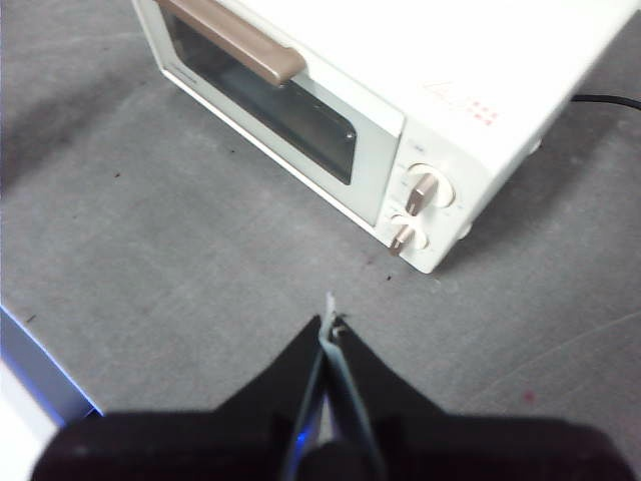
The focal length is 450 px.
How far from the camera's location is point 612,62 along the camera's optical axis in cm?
56.7

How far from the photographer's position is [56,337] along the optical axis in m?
0.400

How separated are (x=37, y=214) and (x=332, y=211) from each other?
0.292 meters

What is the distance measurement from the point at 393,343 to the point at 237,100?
0.270 metres

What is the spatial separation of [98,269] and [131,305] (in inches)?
1.99

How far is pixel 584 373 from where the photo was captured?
0.407m

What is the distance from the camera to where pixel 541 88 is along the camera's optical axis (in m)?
0.277

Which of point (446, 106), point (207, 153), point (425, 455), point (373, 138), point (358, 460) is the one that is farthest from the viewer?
point (207, 153)

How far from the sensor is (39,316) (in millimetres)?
407

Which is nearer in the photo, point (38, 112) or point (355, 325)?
point (355, 325)

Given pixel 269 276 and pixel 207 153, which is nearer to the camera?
pixel 269 276

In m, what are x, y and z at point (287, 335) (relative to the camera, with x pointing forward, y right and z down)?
(0.411, -0.037, 0.088)

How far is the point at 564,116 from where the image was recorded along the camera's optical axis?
52.8cm

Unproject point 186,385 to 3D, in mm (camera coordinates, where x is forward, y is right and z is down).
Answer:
(389, -122, 126)

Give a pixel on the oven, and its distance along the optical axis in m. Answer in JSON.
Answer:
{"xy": [401, 99], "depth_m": 0.272}

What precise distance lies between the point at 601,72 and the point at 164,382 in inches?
23.80

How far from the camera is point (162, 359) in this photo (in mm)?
397

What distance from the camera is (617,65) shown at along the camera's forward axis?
1.857 feet
